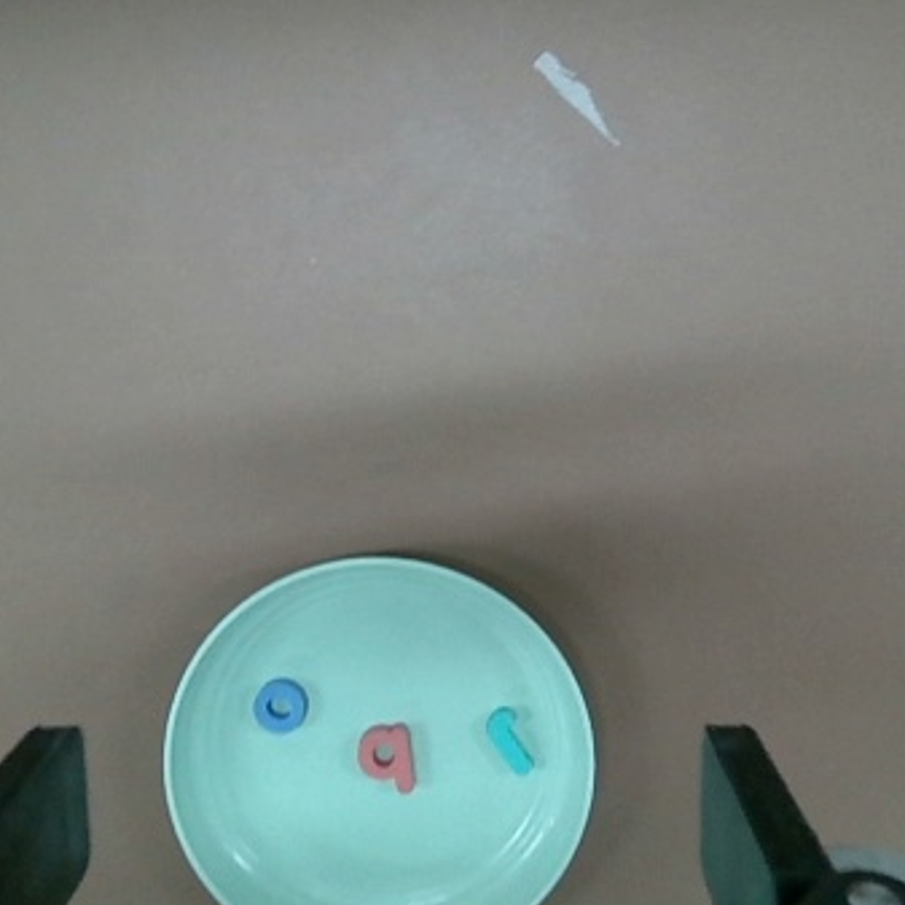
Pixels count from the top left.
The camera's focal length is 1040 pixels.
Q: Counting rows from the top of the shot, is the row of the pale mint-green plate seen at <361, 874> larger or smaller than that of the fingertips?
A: larger
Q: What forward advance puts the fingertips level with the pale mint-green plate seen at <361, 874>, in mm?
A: 318
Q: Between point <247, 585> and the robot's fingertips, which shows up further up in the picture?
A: point <247, 585>
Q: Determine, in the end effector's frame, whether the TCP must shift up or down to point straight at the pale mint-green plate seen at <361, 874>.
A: down
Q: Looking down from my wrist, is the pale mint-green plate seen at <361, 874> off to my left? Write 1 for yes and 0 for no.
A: 1
